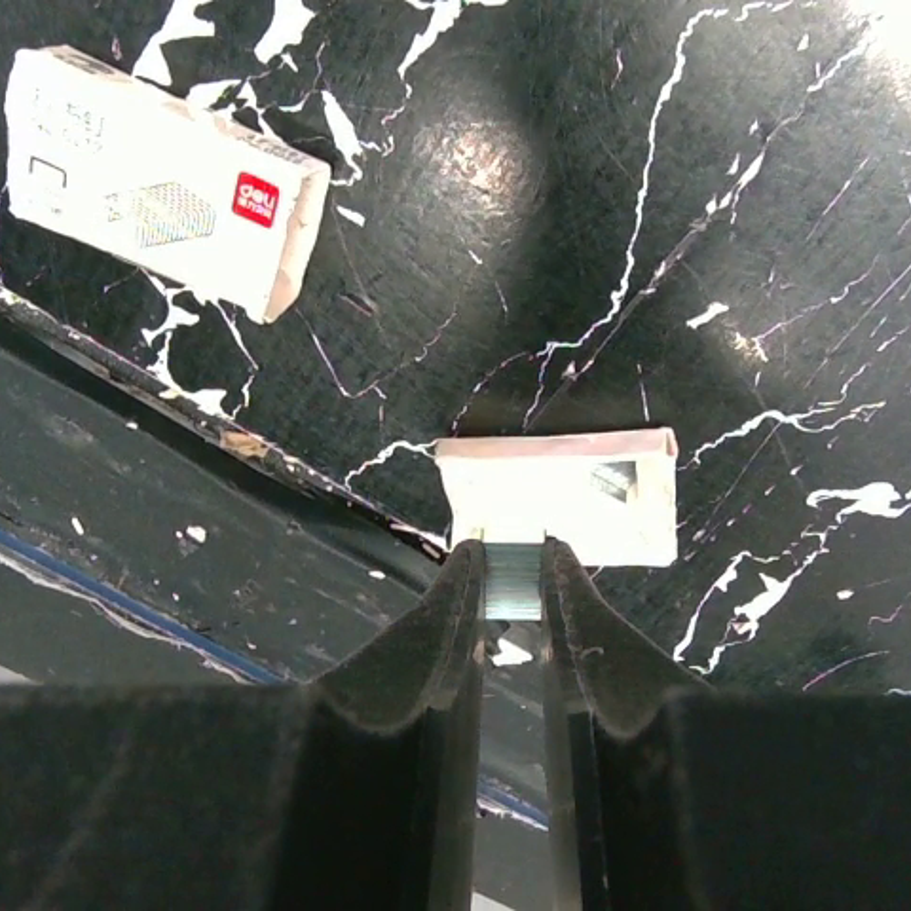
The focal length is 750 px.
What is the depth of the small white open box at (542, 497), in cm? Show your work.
True size ≈ 5.3 cm
Edge pixels: (448, 497), (674, 497)
Apparent size = 674 - 448 = 226 px
Distance from the camera = focal length · true size / apparent size = 750 · 5.3 / 226 = 17.6 cm
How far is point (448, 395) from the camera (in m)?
0.175
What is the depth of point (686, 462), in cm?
17.7
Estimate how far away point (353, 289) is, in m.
0.163
